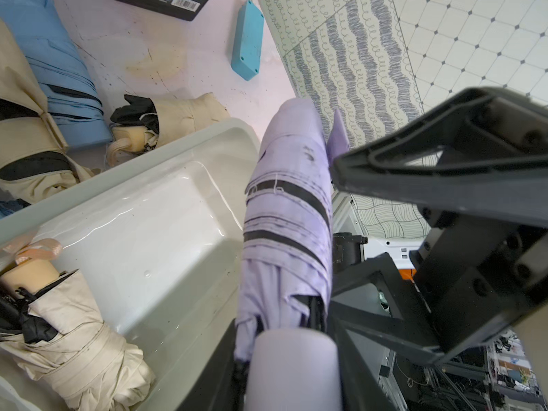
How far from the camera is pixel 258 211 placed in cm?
9.3

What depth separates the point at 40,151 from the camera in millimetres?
212

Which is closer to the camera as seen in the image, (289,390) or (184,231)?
(289,390)

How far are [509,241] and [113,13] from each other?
1.591 feet

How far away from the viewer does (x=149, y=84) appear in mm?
349

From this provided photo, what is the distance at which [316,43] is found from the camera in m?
0.60

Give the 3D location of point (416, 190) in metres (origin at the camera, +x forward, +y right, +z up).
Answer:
(0.075, 0.048, 0.005)

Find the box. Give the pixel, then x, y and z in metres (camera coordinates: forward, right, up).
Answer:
(174, 152), at (0.208, -0.087, 0.044)

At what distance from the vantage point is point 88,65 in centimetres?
29.9

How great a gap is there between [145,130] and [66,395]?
25.2 centimetres

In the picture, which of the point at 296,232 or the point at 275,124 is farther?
the point at 275,124

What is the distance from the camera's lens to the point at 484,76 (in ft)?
1.44

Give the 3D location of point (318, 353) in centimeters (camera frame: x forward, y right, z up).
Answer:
(6.7, 1.3, -4.0)

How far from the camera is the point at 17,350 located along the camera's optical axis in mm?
196

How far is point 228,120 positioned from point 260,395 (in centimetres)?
24.0

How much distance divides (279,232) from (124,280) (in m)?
0.29

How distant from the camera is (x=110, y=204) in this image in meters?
0.29

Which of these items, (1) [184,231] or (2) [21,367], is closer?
(2) [21,367]
